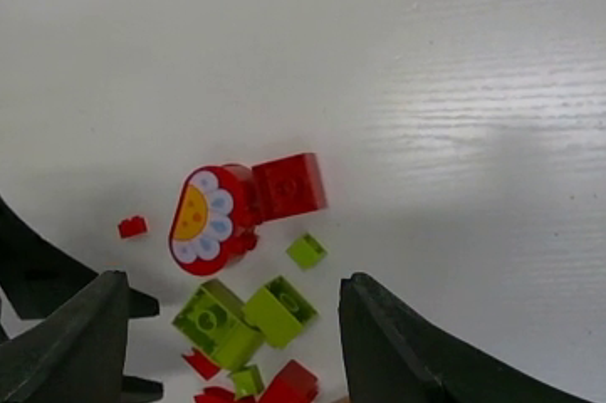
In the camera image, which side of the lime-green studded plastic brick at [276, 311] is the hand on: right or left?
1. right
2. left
2. left
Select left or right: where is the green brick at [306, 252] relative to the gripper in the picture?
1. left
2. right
2. right
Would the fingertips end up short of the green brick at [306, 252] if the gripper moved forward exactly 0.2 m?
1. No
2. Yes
1. No
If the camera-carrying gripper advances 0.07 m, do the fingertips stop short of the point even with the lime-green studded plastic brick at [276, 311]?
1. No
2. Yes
2. Yes
